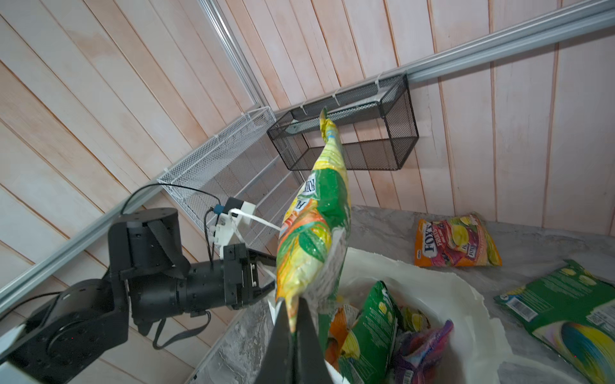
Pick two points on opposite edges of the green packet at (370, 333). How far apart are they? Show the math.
Actual size ≈ 5.8 cm
Opposite edges: (352, 328), (394, 340)
Size in the image = √((394 - 352)² + (340 - 328)²) = 44 px
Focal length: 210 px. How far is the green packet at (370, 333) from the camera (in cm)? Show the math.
Depth = focal length · actual size / size in the image = 210 · 5.8 / 44 = 27.7 cm
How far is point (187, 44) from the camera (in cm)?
59.2
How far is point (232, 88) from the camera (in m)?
0.676
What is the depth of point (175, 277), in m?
0.260
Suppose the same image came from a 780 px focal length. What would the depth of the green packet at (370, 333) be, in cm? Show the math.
Depth = focal length · actual size / size in the image = 780 · 5.8 / 44 = 102.8 cm
